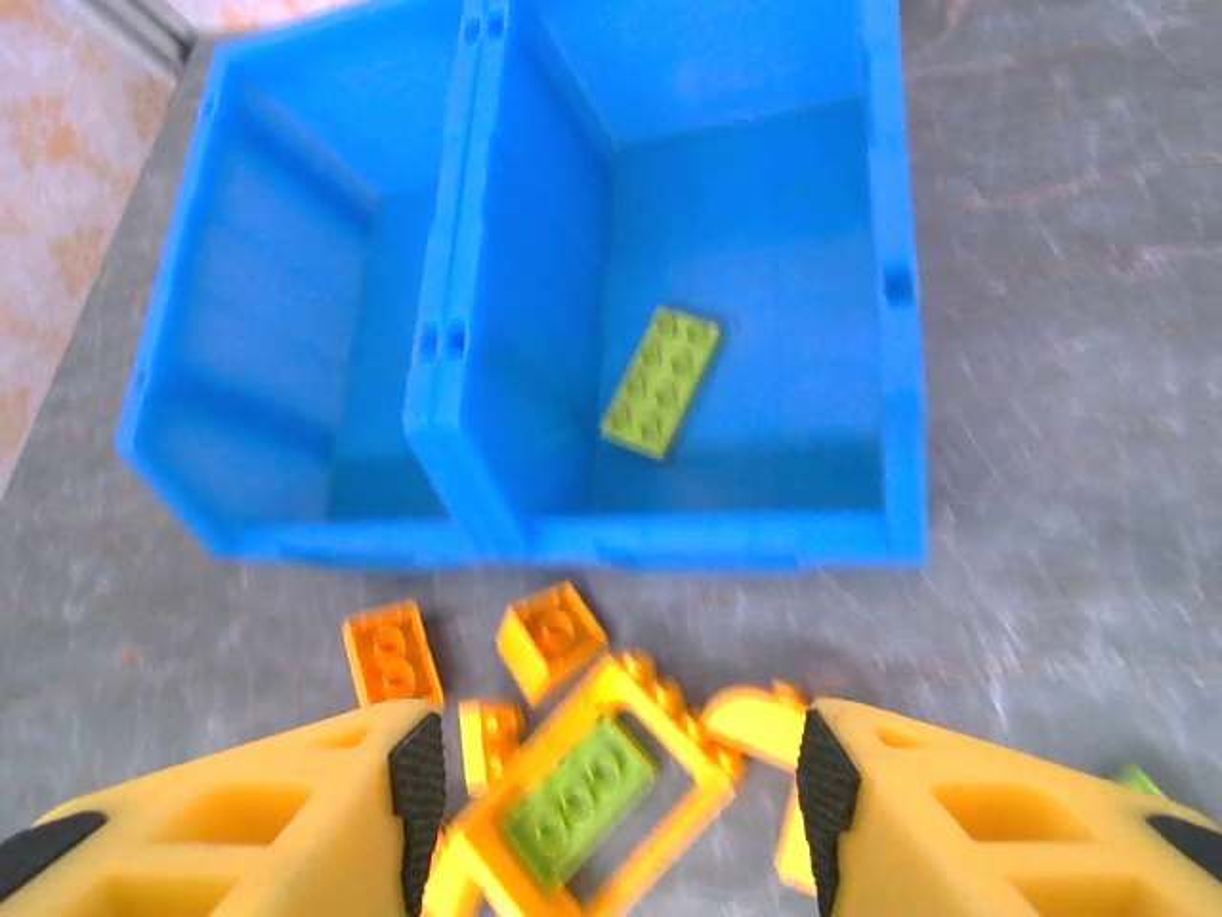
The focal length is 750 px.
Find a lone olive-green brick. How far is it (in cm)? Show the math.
Pixel: (663, 383)
Edge pixels: (628, 450), (692, 316)
Apparent size = √((692 − 628)² + (450 − 316)²) = 148 px
True size ≈ 6.7 cm
Distance from the camera = focal length × true size ÷ apparent size = 750 × 6.7 ÷ 148 = 34.0 cm
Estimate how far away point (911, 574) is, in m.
0.287
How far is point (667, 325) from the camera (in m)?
0.338
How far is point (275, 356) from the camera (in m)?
0.364
